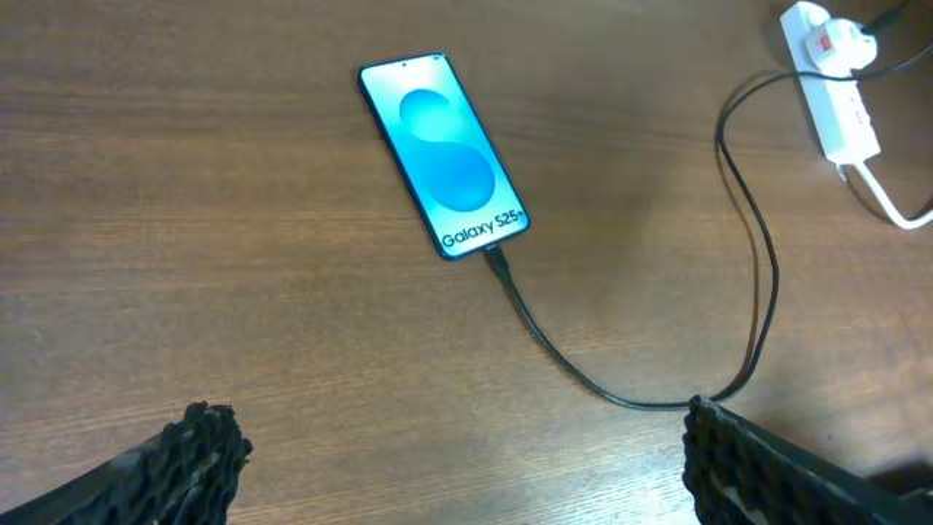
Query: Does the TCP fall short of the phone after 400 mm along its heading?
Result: no
